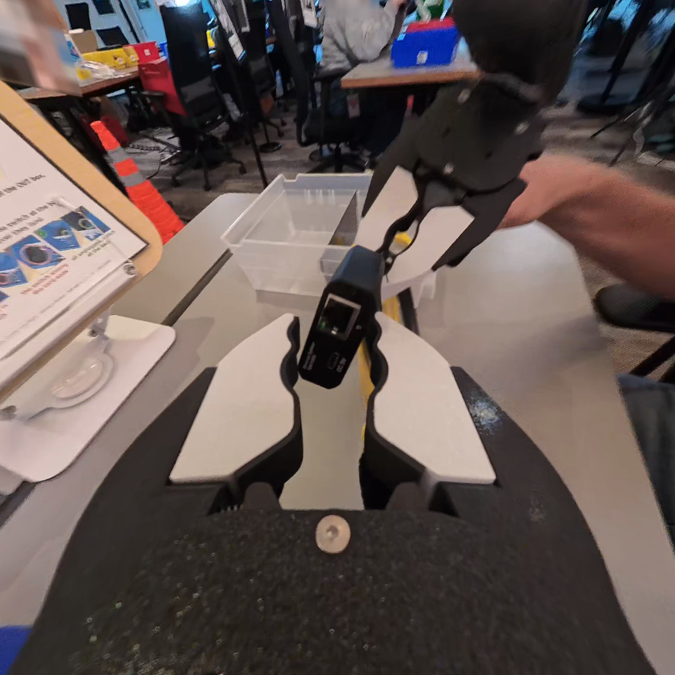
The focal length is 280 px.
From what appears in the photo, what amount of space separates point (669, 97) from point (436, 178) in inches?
136.19

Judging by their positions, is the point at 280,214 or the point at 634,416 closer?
the point at 634,416

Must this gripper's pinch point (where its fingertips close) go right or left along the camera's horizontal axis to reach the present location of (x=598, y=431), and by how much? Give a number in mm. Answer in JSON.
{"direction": "right", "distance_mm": 255}

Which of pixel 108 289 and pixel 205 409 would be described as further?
pixel 108 289

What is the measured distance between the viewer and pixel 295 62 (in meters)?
1.645

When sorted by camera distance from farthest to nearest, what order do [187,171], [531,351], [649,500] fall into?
[187,171], [531,351], [649,500]

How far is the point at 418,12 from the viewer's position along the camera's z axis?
6.435ft

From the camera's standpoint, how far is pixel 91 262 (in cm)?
30.0

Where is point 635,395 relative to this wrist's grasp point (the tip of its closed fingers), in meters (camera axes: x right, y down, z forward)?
(0.390, 0.085, 0.226)

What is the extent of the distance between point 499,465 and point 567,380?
329 millimetres

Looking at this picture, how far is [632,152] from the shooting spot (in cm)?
208.3

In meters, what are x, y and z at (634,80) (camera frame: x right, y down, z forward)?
(3.026, -2.621, 2.890)

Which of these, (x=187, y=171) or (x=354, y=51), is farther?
(x=187, y=171)

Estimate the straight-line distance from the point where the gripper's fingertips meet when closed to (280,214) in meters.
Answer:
0.449

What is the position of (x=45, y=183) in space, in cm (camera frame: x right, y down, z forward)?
(-29.4, -15.5, 28.5)

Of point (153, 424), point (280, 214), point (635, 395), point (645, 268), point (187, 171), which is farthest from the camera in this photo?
point (187, 171)

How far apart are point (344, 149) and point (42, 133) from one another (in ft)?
7.286

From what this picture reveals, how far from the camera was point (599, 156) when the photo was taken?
2.080 metres

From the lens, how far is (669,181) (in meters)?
1.795

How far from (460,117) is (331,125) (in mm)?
2076

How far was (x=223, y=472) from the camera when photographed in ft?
0.205

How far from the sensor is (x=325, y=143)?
1895 millimetres

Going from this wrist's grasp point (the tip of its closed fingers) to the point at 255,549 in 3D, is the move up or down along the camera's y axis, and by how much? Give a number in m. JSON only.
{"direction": "down", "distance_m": 0.045}

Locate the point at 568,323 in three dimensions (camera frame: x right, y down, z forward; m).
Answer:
(0.293, -0.018, 0.359)

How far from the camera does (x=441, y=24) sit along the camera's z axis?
4.872 feet

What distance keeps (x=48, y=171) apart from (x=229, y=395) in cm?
38.3

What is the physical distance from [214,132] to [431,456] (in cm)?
468.5
